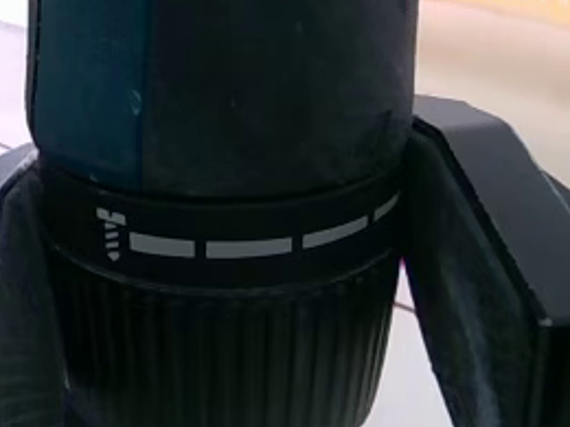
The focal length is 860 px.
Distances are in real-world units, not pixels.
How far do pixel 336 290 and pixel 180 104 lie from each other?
2.5 cm

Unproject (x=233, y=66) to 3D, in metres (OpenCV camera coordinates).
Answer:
(-0.004, -0.012, 0.072)

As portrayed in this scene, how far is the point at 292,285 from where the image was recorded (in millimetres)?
83

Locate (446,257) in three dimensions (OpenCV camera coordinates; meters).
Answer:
(0.014, 0.004, 0.081)

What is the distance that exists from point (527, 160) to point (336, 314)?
0.02m

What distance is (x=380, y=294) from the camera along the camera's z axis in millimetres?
93

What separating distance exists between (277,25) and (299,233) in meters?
0.02

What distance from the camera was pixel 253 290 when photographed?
0.08 meters

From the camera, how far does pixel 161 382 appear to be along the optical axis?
0.09 meters

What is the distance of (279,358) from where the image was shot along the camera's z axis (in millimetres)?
88

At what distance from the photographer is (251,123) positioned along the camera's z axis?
0.07m

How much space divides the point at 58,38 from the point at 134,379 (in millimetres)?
36

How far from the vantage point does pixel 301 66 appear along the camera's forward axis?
0.241ft

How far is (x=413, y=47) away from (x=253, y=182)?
0.02 m

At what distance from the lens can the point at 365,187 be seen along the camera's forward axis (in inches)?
3.25

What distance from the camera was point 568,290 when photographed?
68mm

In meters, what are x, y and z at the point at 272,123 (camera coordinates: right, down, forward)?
(-0.001, -0.008, 0.075)

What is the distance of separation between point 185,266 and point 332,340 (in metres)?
0.02
